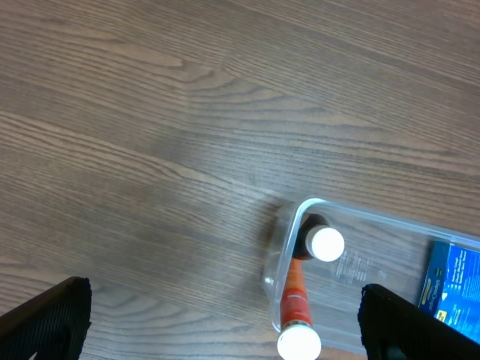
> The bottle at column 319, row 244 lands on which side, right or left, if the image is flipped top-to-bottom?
Right
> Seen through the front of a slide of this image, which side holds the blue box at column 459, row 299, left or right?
Right
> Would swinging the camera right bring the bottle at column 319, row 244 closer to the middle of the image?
Yes
